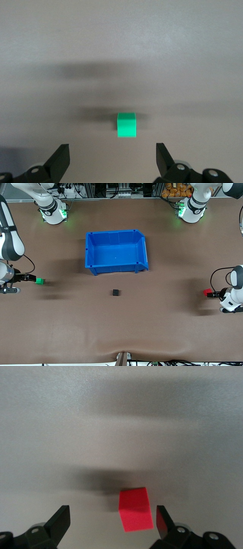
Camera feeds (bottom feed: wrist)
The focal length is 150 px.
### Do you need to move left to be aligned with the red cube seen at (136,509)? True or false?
False.

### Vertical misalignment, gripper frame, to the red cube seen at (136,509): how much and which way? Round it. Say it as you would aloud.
Up by one centimetre.

